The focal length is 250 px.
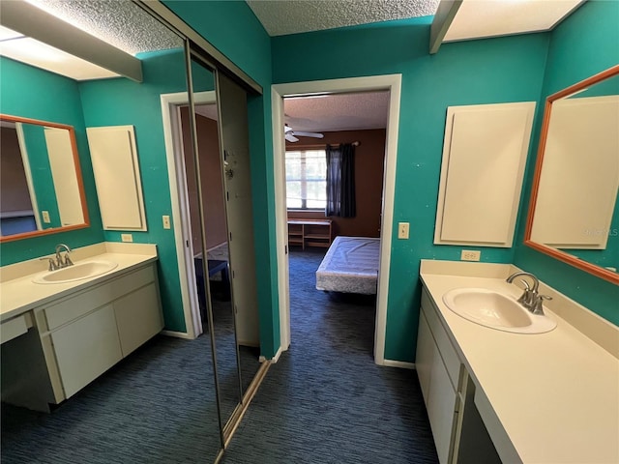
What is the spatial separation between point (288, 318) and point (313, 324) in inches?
22.0

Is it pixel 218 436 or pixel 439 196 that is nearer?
pixel 218 436

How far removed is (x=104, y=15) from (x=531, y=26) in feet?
6.67

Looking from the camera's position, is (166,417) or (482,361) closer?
(482,361)

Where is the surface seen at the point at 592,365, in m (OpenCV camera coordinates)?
(1.06, 0.50, 0.93)

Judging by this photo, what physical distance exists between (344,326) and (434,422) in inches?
52.7

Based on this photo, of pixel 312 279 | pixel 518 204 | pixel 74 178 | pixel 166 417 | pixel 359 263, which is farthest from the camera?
pixel 312 279

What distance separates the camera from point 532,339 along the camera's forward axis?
1.07 metres

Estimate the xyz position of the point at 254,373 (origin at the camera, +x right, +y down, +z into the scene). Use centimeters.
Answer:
(-43, 113, 198)

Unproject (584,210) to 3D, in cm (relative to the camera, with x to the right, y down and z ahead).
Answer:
(126, -10, 114)

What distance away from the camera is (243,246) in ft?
6.79

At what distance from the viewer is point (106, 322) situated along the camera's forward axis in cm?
104

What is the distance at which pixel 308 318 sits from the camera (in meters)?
2.84

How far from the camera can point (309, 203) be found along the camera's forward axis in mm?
6012

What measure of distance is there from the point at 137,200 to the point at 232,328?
975 millimetres

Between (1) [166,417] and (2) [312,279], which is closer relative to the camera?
(1) [166,417]

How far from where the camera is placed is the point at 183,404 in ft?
4.54

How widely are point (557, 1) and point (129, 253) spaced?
2.30 meters

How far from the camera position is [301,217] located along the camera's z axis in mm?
6055

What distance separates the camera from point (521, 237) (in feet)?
5.29

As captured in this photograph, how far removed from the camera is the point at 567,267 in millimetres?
1229

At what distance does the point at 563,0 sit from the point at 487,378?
1753mm

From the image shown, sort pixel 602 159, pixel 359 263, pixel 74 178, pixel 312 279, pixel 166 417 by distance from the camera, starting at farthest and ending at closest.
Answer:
pixel 312 279 → pixel 359 263 → pixel 166 417 → pixel 602 159 → pixel 74 178
